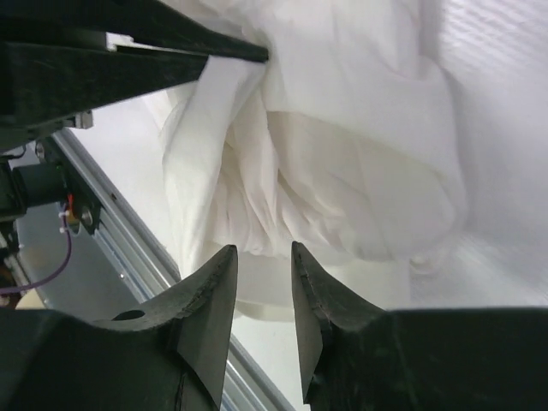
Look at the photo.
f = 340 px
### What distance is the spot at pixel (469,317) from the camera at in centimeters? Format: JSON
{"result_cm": 3.3}

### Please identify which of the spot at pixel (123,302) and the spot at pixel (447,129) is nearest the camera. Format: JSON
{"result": "spot at pixel (447,129)"}

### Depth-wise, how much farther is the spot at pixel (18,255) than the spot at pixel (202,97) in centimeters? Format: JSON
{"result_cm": 78.6}

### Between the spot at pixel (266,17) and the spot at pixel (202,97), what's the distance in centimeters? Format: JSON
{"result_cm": 6.7}

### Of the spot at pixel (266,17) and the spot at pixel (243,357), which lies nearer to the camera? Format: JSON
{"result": "spot at pixel (266,17)"}

